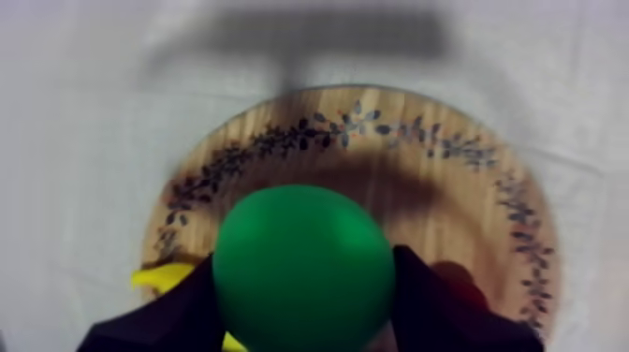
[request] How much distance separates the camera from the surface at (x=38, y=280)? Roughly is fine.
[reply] Its depth is about 26 centimetres.
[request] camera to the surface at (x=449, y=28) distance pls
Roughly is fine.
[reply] 21 centimetres.
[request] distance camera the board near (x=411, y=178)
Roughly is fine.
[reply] Somewhere near 22 centimetres.
